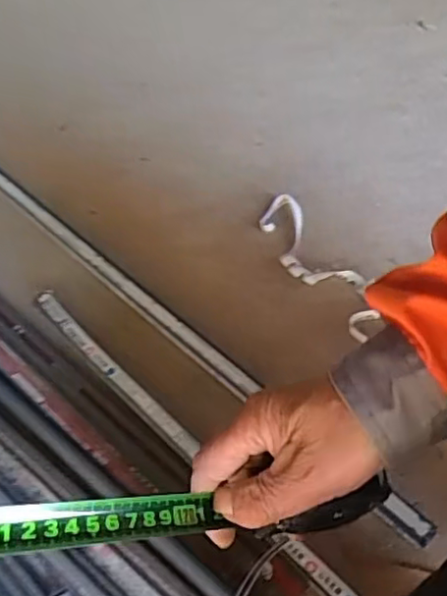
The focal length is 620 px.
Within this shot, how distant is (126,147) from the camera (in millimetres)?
1269

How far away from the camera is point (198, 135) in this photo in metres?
1.260

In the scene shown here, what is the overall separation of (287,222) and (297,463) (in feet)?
2.539

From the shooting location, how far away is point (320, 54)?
4.458 feet

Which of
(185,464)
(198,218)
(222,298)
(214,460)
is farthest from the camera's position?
(198,218)

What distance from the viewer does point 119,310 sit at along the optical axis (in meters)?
0.964

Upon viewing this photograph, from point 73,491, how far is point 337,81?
0.914 meters

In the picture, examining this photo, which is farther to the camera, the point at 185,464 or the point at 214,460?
the point at 185,464

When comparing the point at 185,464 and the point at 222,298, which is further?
the point at 222,298

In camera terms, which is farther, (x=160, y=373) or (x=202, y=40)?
(x=202, y=40)

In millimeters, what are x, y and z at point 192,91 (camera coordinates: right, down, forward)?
(-58, -425, 1316)

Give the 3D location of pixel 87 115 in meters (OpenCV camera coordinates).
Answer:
(-0.283, -0.390, 1.393)

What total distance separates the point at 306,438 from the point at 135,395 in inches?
22.51

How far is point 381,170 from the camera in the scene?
43.45 inches

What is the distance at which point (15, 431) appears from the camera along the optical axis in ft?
2.801

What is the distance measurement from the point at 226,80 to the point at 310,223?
465mm

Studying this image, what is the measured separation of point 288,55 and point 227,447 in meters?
1.278

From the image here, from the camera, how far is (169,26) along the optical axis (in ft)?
5.217

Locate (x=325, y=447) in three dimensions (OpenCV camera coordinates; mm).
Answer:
(52, 75, 300)

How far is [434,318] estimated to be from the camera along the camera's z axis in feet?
0.970

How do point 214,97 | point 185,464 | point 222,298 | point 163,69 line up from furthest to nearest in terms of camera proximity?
point 163,69 > point 214,97 > point 222,298 > point 185,464

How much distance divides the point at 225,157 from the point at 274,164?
0.315 feet

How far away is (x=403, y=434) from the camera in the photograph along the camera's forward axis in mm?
293
